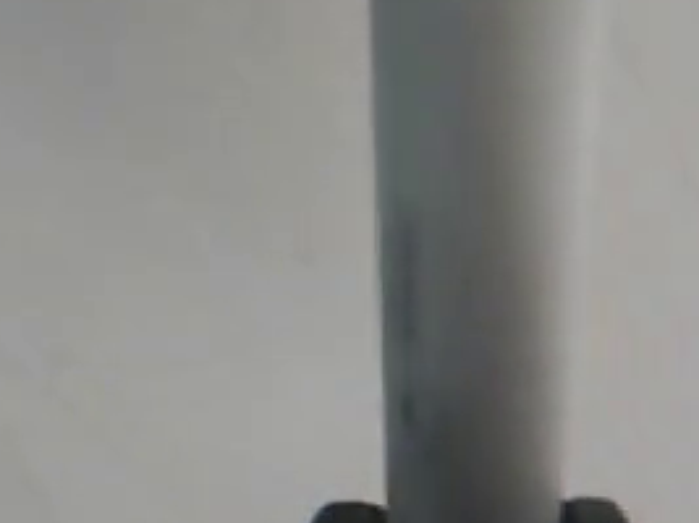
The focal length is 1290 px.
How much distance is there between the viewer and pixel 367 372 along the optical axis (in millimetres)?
204

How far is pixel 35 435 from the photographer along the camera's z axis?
22.4cm

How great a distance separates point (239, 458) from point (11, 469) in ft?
0.136

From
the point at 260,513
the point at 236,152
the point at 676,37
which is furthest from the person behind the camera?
the point at 260,513

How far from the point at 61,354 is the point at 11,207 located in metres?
0.026

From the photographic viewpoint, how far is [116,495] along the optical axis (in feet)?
0.739

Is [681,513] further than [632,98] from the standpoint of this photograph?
Yes

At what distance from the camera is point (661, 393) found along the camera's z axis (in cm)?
19.3

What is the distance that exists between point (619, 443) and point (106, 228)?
0.284 feet

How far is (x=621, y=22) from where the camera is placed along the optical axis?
0.568ft

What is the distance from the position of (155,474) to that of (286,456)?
0.078 feet

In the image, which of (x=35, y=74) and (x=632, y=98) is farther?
(x=35, y=74)

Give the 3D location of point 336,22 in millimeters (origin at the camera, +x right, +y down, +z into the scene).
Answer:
(-2, -34, 183)

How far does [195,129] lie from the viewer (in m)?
0.195

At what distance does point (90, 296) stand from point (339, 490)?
5.1 cm

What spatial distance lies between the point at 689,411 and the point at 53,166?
0.104m

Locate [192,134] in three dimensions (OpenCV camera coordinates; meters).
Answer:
(-0.023, -0.019, 0.196)

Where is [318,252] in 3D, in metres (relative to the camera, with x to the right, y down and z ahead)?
(-0.005, -0.001, 0.198)

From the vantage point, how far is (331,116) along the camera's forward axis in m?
0.189

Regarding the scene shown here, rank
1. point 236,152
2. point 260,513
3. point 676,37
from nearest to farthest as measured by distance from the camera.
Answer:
point 676,37
point 236,152
point 260,513

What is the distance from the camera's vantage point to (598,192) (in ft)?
0.600

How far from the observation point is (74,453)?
224 mm
